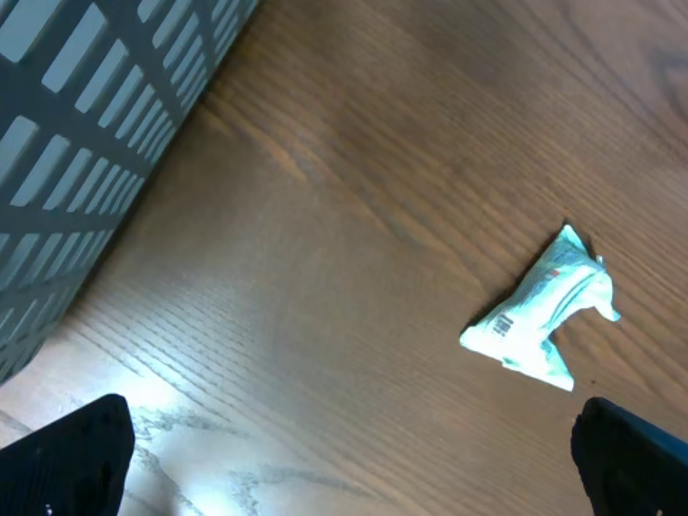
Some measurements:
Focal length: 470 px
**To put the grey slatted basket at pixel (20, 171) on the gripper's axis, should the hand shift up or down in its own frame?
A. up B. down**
A. up

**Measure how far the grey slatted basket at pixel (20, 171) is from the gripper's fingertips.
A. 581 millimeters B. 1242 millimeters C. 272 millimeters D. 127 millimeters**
D. 127 millimeters

